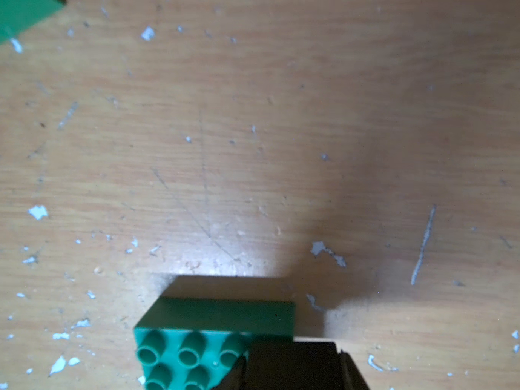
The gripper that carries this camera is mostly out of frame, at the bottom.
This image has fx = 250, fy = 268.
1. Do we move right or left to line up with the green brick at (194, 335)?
left
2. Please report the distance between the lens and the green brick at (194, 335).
3.8 in
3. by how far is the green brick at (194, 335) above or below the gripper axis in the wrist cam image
0.4 in up
